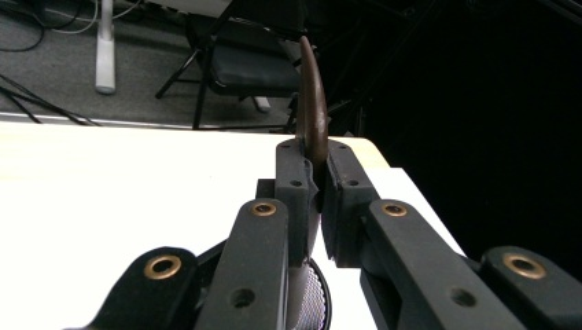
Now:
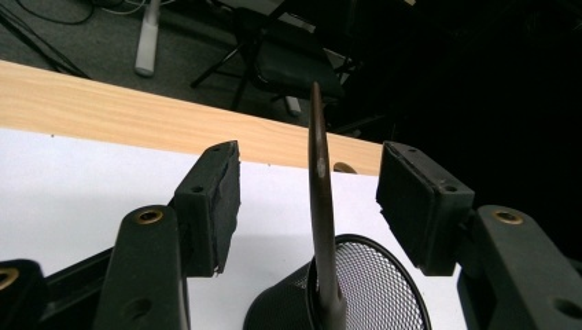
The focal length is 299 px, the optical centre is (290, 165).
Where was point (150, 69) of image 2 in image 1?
[111, 86]
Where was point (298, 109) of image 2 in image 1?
[267, 105]
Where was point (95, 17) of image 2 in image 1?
[46, 40]
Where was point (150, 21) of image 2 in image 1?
[104, 36]
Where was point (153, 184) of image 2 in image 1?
[95, 214]
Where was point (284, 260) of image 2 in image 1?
hidden
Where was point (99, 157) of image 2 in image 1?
[41, 197]
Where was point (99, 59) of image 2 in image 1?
[57, 83]
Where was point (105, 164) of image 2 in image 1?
[47, 202]
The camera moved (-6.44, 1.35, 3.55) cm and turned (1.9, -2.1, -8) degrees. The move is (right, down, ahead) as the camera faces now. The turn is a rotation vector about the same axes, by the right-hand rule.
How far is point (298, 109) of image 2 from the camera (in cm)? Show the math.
Match in image 1: (267, 105)
Lens distortion: small
Corrected for the turn = (267, 105) rotated by (-1.9, 2.1, 8) degrees = (286, 113)
Shift in x = 286 − 298 = -12 px
Pixels from centre = 286 − 290 = -4 px
Depth = (focal length × move right − pixels from centre × move ahead) ÷ shift = (299 × (-6.44) − (-4) × 3.55) ÷ (-12) = (-1925.56 − (-14.2)) ÷ (-12) = -1911.36 ÷ (-12) = 159.3 cm
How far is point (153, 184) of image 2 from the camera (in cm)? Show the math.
Match in image 1: (95, 214)
Lens distortion: small
Corrected for the turn = (95, 214) rotated by (-1.9, 2.1, 8) degrees = (104, 197)
Shift in x = 104 − 153 = -49 px
Pixels from centre = 104 − 290 = -186 px
Depth = (focal length × move right − pixels from centre × move ahead) ÷ shift = (299 × (-6.44) − (-186) × 3.55) ÷ (-49) = (-1925.56 − (-660.3)) ÷ (-49) = -1265.26 ÷ (-49) = 25.8 cm
